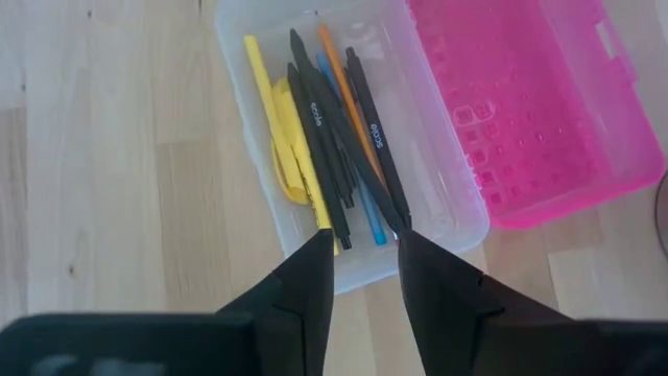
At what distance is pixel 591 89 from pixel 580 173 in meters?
0.07

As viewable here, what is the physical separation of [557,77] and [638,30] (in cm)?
8.8

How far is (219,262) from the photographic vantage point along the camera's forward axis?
0.804ft

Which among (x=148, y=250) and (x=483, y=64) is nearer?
(x=148, y=250)

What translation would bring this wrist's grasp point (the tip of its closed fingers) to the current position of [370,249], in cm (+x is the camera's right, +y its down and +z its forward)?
(1.6, 2.6, 14.2)

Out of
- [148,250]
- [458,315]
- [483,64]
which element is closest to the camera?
[458,315]

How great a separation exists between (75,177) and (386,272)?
23.9 cm

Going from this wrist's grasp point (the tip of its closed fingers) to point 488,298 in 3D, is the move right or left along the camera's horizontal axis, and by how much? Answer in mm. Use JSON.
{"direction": "right", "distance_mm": 18}

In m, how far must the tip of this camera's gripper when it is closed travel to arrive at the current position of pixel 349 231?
0.14

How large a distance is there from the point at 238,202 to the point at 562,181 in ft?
0.82

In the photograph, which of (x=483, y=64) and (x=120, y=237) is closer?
(x=120, y=237)

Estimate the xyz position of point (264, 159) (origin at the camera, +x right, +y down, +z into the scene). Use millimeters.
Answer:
(-52, -22, 257)

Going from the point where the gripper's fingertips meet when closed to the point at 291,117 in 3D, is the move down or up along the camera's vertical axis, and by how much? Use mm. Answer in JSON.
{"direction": "up", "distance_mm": 71}

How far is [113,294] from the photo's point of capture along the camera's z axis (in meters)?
0.24

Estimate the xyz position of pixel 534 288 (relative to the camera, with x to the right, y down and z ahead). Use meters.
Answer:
(0.150, 0.075, 0.253)

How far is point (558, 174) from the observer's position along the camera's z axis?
10.37 inches

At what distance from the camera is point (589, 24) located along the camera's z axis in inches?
10.72

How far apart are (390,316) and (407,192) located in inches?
3.60

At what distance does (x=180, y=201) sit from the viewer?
0.25m

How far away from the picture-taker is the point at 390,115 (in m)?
0.27

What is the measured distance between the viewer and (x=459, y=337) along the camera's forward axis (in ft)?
0.21

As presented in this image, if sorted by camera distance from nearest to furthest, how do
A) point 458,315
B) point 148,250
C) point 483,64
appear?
point 458,315, point 148,250, point 483,64

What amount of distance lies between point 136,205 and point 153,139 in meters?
0.05

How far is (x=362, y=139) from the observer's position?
10.01 inches

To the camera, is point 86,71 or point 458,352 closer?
point 458,352

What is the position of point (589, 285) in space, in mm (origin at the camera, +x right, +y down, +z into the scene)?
(193, 74, 255)

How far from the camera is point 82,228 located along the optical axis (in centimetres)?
24.4
